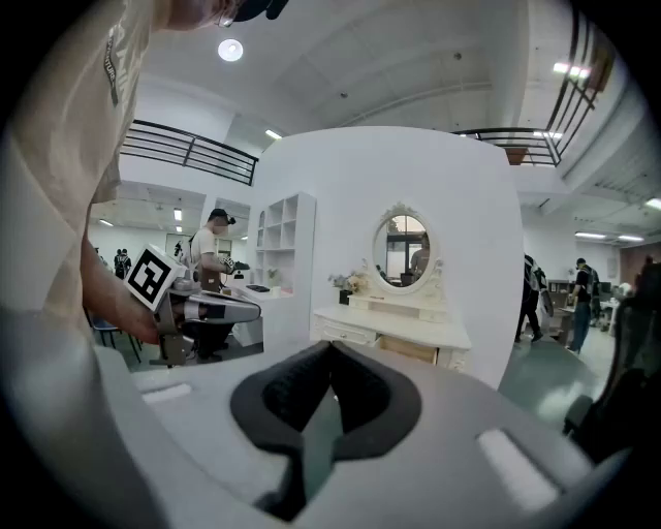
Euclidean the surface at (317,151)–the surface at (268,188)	1.27 m
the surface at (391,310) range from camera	1.16 m
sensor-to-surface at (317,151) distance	1.96 m
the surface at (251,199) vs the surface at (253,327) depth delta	1.35 m
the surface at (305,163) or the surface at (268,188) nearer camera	the surface at (305,163)
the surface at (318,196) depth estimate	1.87 m
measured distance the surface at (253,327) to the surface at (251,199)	2.72 m
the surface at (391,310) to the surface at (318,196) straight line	1.54 m
